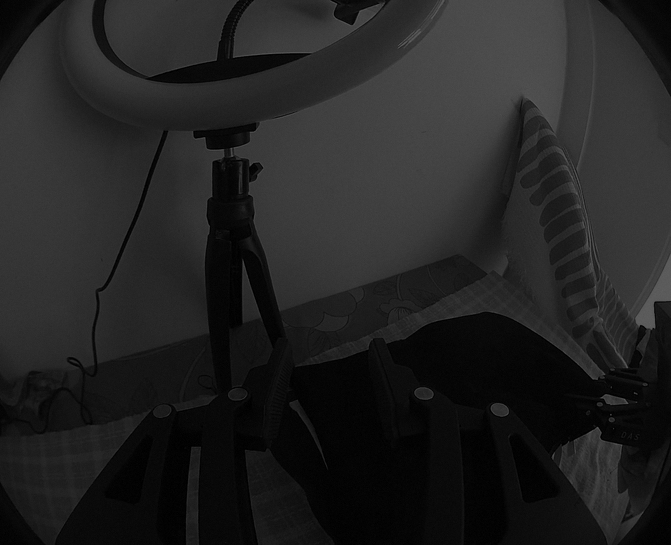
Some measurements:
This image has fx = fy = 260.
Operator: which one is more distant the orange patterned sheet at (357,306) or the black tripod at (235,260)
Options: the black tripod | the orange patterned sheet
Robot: the orange patterned sheet
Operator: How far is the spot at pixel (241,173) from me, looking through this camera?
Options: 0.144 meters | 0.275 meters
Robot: 0.144 meters
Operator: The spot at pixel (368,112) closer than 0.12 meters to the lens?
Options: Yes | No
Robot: No
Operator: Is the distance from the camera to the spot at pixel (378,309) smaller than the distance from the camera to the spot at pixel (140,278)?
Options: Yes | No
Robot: No
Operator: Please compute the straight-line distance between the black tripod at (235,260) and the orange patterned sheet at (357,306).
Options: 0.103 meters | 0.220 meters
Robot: 0.220 meters
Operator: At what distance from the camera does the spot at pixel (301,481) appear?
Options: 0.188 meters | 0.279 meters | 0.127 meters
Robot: 0.127 meters
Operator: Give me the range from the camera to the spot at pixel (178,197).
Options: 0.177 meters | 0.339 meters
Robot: 0.177 meters
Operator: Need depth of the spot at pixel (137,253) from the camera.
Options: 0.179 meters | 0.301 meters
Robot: 0.179 meters
